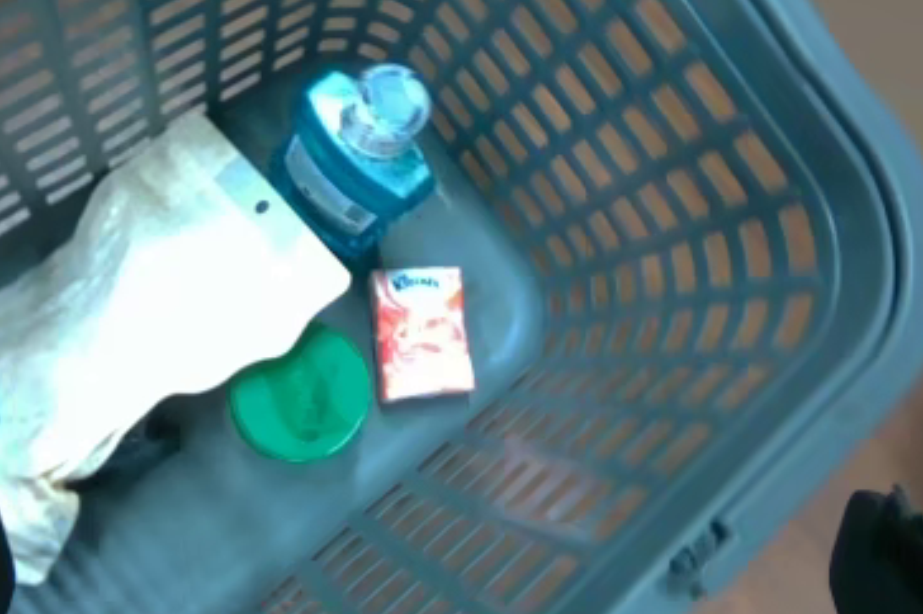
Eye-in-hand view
In the image, the sideways direction away from the white plastic bag at pixel 178,295 for the gripper is right.
Horizontal move in the image needed to bring the bottle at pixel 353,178 to the white plastic bag at pixel 178,295: left.
The vertical direction in the picture that takes the red packet to the bottle is up.
The red packet sits, compared with the white plastic bag at pixel 178,295, to the right in the photo.
the on-screen vertical direction for getting the white plastic bag at pixel 178,295 to the bottle is up
